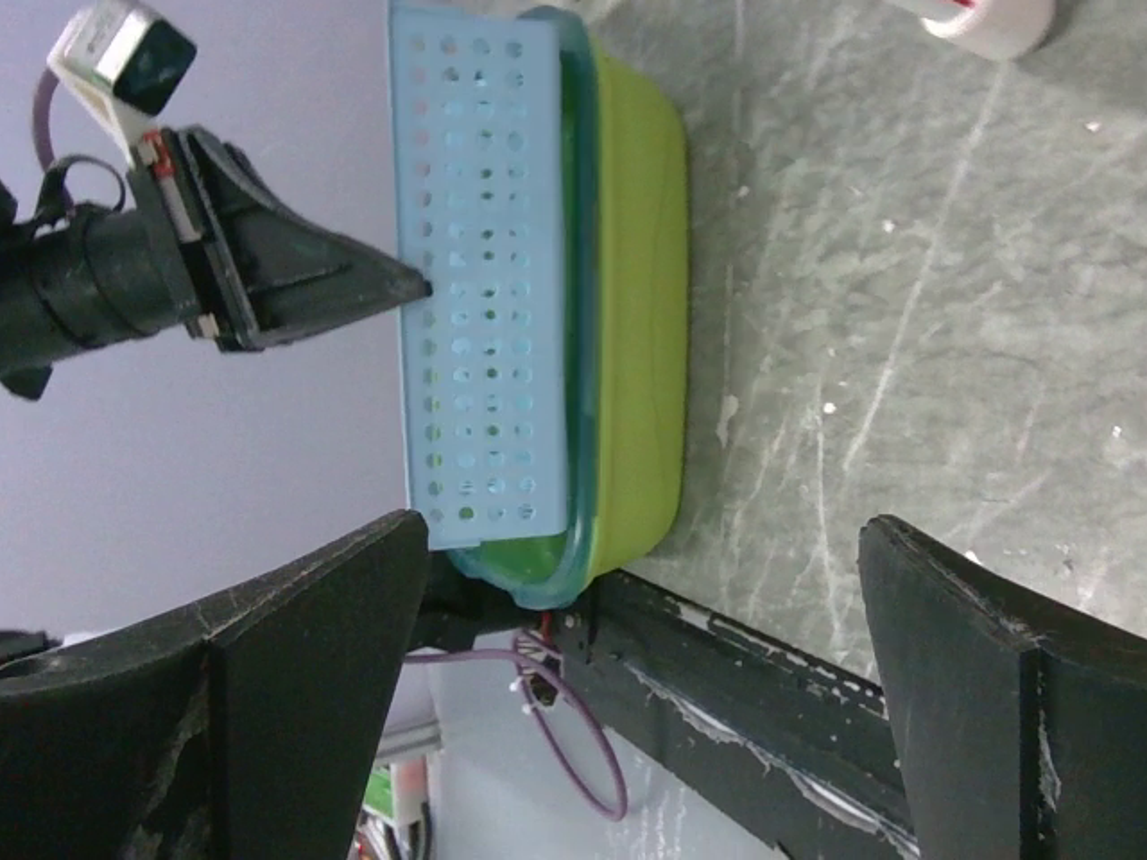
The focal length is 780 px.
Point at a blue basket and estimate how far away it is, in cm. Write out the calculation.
Location: (472, 63)
Opposite edges: (426, 275), (566, 270)
Apparent size = √((566 - 426)² + (275 - 270)²) = 140 px
Real size ≈ 7.2 cm
Distance = focal length · real size / apparent size = 780 · 7.2 / 140 = 40.1 cm
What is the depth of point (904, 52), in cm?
35.9
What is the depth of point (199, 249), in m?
0.346
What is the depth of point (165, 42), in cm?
34.3
